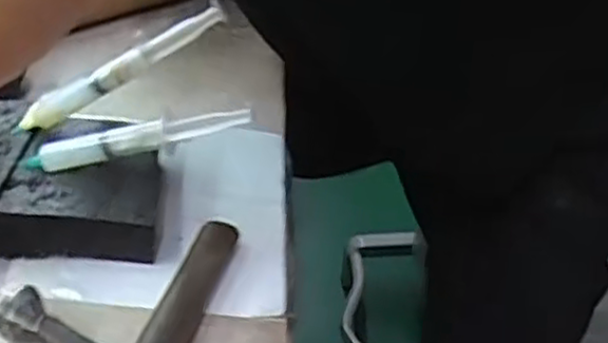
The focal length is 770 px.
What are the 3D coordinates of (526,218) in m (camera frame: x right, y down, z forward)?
(0.206, 0.044, 0.722)

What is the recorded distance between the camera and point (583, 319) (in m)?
0.769

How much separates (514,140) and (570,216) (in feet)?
0.313

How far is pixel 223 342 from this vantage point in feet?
1.326

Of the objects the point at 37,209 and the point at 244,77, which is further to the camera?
the point at 244,77

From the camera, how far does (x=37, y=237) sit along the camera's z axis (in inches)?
16.96

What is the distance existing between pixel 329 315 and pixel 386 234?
7.68 inches

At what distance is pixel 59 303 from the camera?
16.39 inches

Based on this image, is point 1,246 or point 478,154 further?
point 478,154

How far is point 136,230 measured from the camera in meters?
0.431

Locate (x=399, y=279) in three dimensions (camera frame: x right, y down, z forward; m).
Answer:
(0.174, 0.196, 1.407)

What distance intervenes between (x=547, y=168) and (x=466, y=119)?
0.086 metres

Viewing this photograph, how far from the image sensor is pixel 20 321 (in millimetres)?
382

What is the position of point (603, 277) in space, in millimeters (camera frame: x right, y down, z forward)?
(286, 101, 745)

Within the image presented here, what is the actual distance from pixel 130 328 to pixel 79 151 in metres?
0.110

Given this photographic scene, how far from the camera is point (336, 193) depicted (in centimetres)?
129.8

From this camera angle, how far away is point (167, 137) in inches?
17.05

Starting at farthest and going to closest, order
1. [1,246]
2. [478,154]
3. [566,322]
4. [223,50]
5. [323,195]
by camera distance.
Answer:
[323,195]
[566,322]
[478,154]
[223,50]
[1,246]

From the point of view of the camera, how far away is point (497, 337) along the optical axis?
790 mm

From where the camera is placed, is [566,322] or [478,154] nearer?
[478,154]

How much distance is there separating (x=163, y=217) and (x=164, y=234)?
0.010 metres

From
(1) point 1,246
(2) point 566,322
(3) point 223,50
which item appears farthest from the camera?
(2) point 566,322

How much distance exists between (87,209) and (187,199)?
76mm
